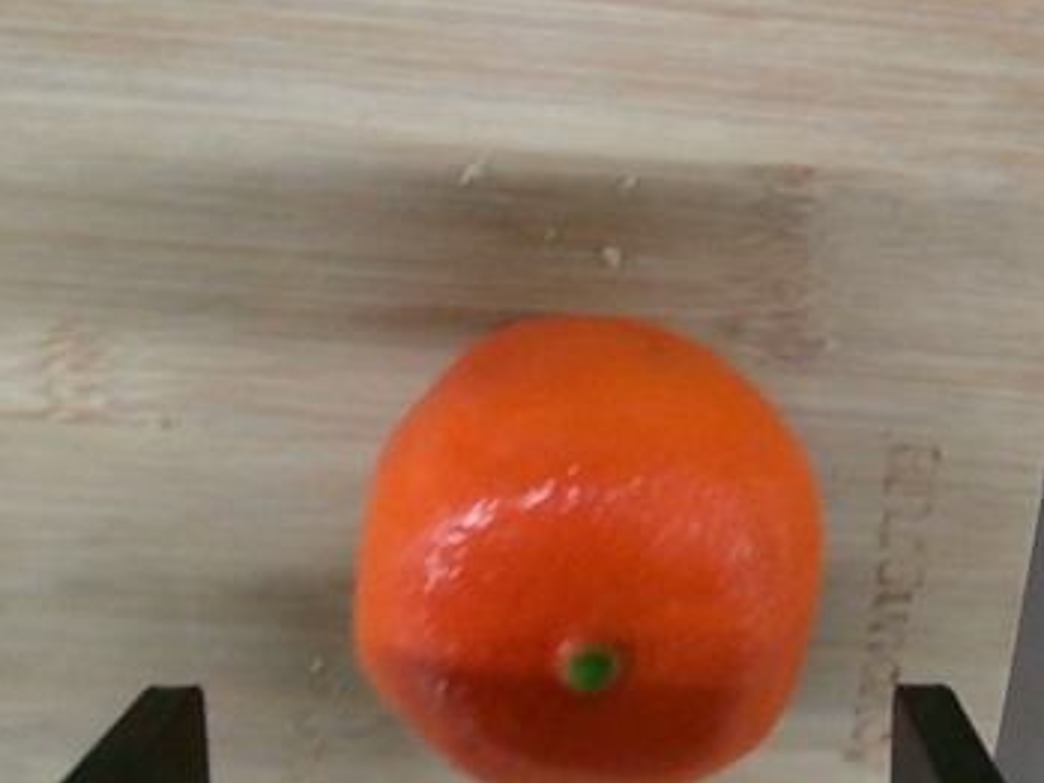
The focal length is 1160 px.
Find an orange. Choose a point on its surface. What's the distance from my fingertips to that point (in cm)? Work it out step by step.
Where the fingertips would meet: pixel (553, 710), depth ≈ 16.4 cm
Orange: pixel (593, 557), depth ≈ 15.8 cm
Forward = object depth − fingertip depth = 15.8 − 16.4 = -0.6 cm
Right of the fingertips ≈ 0.6 cm
Down from the fingertips ≈ -2.3 cm
Total distance = √(forward² + right² + down²) = √((-0.6)² + 0.6² + (-2.3)²) = 2.5 cm
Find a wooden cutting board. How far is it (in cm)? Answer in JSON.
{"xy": [142, 192], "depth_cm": 19.8}
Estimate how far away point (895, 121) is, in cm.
20.3
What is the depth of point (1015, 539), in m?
0.222
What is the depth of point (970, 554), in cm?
22.2
